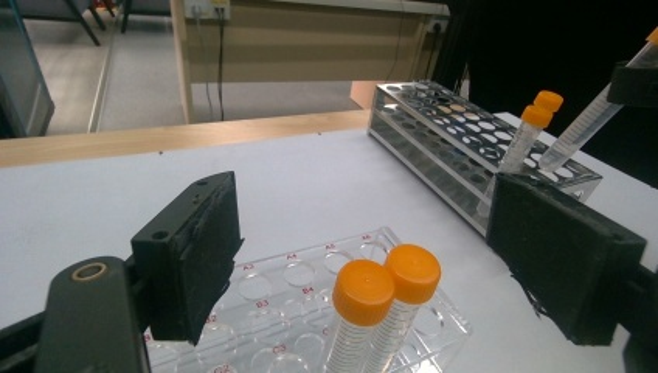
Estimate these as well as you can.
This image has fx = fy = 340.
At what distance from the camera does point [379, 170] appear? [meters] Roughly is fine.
0.41 m

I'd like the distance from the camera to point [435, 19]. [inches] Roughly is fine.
67 in

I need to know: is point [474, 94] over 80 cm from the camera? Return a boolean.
True

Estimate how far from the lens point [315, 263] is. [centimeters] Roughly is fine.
19 cm

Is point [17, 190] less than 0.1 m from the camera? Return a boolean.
False

